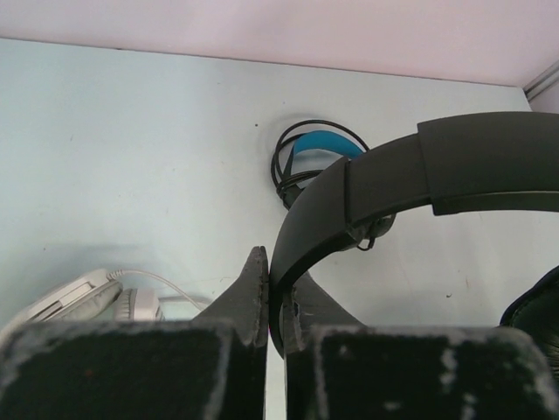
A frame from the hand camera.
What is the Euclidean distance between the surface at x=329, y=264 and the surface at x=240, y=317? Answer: 51.1 cm
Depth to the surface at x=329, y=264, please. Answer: 58.1 cm
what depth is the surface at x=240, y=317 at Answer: 8.1 cm
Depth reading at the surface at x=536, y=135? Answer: 7.5 cm
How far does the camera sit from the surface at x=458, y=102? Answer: 79.2 cm
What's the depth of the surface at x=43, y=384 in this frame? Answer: 3.1 cm
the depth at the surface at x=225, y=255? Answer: 54.4 cm
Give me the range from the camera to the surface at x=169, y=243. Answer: 52.9 cm
